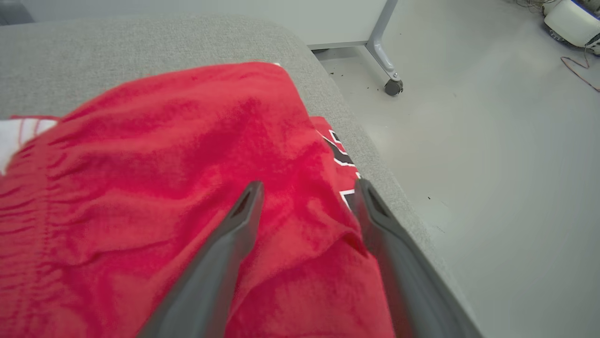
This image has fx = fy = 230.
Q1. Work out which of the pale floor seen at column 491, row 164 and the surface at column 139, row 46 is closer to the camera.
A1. The surface at column 139, row 46 is nearer.

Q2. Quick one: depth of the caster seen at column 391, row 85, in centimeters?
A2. Its depth is about 86.1cm.

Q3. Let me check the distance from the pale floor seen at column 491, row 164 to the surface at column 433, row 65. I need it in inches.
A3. Roughly 21.2in in a straight line.

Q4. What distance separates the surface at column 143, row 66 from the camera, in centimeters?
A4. About 20.2cm from the camera.

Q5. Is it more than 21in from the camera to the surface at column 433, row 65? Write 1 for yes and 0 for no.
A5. 1

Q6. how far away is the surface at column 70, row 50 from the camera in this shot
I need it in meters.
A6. Its depth is about 0.190m.

